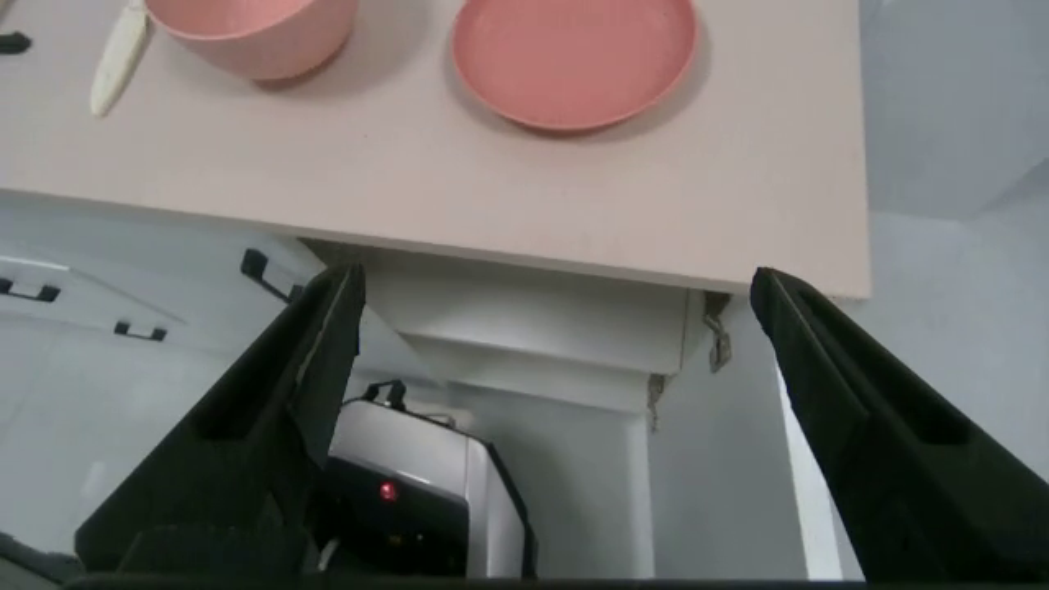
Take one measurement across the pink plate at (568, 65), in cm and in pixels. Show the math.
Physical size ~ 16.3 cm
Opposite edges: (458, 65), (687, 65)
Apparent size = 687 - 458 = 229 px
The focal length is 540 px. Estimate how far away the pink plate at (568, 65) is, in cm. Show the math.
Distance = focal length * physical size / apparent size = 540 * 16.3 / 229 = 38.4 cm
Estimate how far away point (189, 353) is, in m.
1.18
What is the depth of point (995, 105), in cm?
86.0
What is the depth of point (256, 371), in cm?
8.7
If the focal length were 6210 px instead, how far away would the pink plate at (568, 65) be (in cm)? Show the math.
Distance = focal length * physical size / apparent size = 6210 * 16.3 / 229 = 442.0 cm
